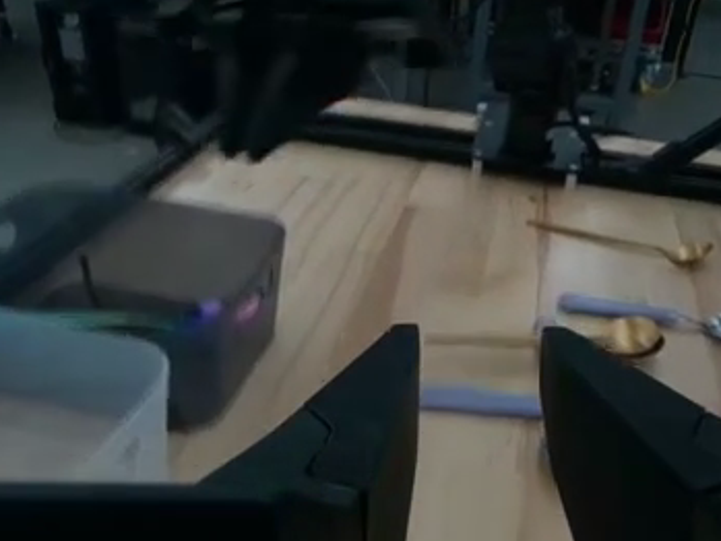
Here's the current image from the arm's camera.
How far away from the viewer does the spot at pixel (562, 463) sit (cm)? 9.2 cm
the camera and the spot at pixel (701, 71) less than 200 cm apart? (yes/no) no
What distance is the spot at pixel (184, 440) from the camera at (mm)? 404 mm
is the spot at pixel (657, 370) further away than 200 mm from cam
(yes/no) yes
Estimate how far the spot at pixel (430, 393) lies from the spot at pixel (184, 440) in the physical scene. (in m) 0.153 m
